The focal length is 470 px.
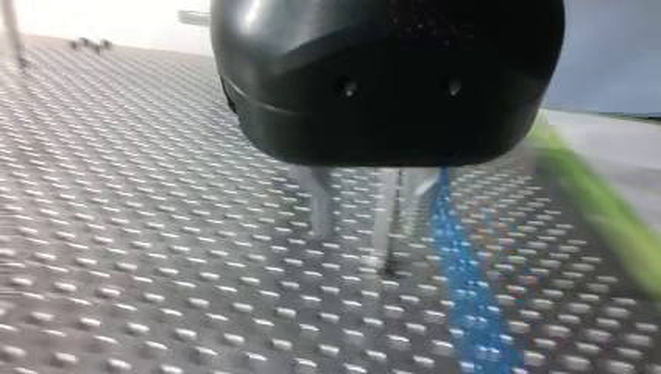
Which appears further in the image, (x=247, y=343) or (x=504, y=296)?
(x=504, y=296)

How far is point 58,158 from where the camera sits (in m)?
0.33

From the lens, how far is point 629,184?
1.392 ft

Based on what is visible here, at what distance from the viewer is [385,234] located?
25.4 cm

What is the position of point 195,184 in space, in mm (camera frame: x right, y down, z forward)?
(-95, -12, 321)

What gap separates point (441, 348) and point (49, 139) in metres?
0.32

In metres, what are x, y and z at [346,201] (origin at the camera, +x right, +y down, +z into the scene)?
(0.008, 0.000, 0.325)

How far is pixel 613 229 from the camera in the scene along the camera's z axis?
0.33 m

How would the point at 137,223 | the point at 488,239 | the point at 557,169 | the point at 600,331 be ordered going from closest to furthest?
the point at 600,331
the point at 137,223
the point at 488,239
the point at 557,169

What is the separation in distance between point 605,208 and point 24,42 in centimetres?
69.1

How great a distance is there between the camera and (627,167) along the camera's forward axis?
18.44 inches

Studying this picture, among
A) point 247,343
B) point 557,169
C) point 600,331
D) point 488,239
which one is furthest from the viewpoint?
point 557,169

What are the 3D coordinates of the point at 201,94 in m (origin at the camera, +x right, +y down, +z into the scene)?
(-0.142, -0.115, 0.505)

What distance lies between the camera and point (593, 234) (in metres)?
0.32

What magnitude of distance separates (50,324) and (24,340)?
11 mm

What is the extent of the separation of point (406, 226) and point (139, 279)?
0.524 ft

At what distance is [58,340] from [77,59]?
48.3cm

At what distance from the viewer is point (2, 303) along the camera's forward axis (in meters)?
0.20

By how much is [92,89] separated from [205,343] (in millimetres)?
378

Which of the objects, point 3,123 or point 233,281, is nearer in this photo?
point 233,281

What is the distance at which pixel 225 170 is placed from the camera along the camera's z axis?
347 millimetres

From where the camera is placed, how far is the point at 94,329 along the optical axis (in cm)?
19.7
